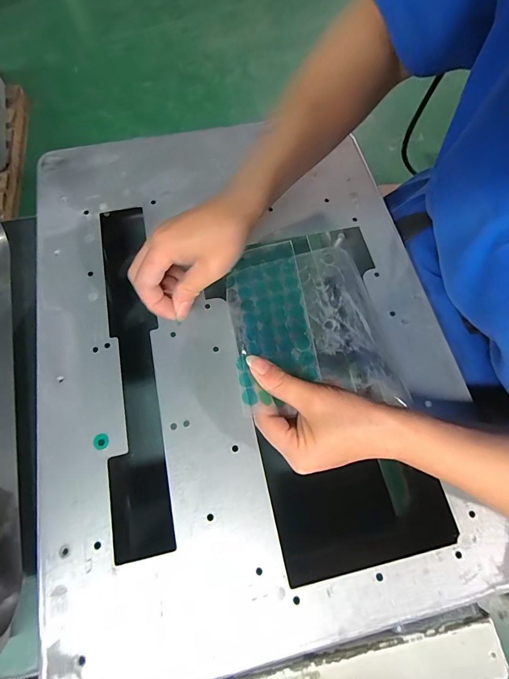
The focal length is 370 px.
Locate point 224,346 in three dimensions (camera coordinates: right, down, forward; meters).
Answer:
(-0.027, 0.003, 0.319)

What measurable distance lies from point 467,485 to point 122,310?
1.270ft

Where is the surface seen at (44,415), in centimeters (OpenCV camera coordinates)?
(-16.7, 5.8, 29.4)

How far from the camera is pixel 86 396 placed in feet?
0.989

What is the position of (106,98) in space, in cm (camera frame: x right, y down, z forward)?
(-59.5, -97.5, 133.2)

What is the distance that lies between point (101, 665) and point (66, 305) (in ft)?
0.827

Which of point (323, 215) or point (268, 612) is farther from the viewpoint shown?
point (323, 215)

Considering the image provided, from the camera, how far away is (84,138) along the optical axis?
1.348m

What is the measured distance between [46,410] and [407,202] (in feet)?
1.319

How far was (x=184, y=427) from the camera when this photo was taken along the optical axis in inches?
11.77

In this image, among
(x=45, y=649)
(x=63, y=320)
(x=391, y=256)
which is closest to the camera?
(x=45, y=649)

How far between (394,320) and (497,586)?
197 mm

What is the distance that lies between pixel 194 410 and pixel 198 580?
0.112 metres

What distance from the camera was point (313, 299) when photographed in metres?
0.304

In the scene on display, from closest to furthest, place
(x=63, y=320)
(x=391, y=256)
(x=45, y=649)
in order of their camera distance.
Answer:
(x=45, y=649)
(x=63, y=320)
(x=391, y=256)

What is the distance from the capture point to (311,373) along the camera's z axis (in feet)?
0.925

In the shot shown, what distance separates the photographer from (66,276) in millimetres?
323

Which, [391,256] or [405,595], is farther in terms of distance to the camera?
[391,256]

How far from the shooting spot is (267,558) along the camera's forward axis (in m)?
0.282

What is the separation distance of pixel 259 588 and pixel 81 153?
42.0 centimetres

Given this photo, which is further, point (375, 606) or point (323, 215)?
point (323, 215)

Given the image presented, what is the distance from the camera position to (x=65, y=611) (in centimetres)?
26.3

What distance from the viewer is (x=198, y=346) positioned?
0.317 meters
